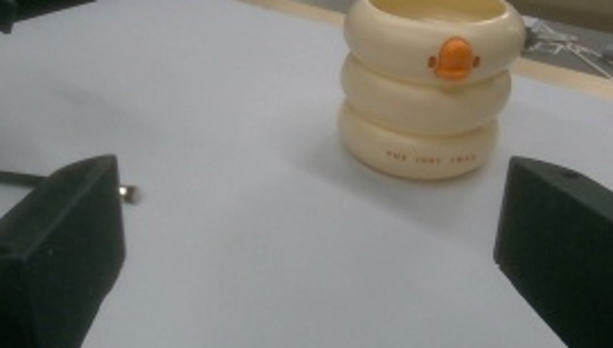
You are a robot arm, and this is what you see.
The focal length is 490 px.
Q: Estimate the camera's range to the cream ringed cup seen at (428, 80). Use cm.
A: About 27 cm.
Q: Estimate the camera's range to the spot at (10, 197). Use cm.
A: About 29 cm.
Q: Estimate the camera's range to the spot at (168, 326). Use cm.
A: About 23 cm.
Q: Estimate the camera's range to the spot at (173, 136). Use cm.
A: About 35 cm.
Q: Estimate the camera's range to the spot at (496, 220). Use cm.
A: About 29 cm.
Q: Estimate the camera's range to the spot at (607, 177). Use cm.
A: About 33 cm.
